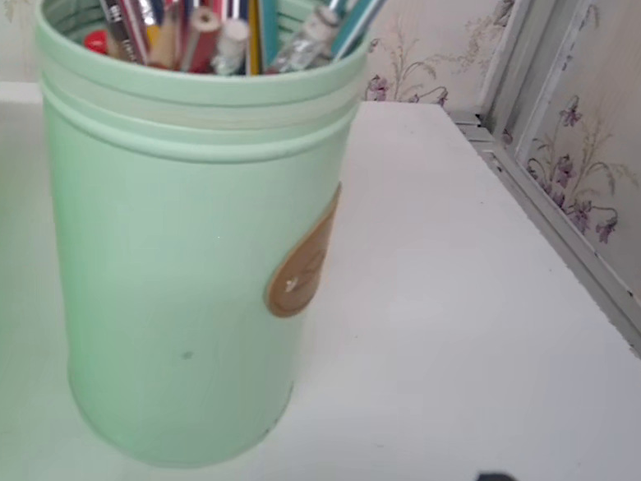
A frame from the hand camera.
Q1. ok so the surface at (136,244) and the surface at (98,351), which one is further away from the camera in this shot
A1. surface at (98,351)

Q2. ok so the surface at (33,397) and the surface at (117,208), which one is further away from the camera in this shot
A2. surface at (33,397)

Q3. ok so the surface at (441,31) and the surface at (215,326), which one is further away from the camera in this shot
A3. surface at (441,31)

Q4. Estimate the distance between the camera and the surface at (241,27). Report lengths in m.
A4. 0.150

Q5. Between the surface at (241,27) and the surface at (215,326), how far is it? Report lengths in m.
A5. 0.087

